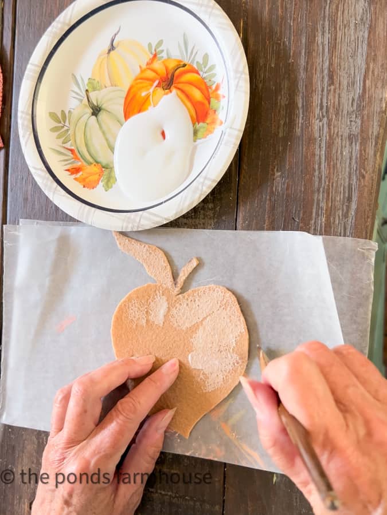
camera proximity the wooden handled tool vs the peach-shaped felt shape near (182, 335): The wooden handled tool
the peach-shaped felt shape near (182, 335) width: 115mm
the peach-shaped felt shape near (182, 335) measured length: 174mm
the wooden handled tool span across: 8mm
